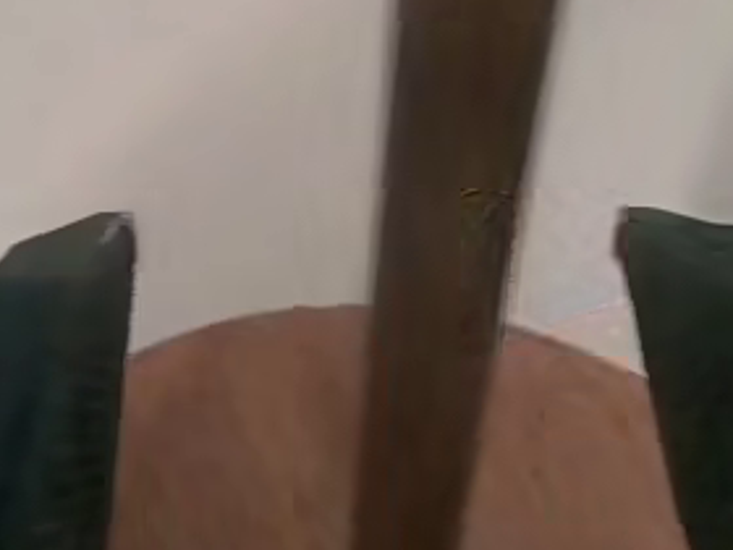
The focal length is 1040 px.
the spot at pixel (189,9) depth	292 millimeters
nearer the camera, the spot at pixel (503,92) or the spot at pixel (655,218)	the spot at pixel (503,92)
distance camera to the spot at pixel (548,467)	169 millimeters
nearer to lens (the spot at pixel (179,82) / the spot at pixel (124,305))	the spot at pixel (124,305)
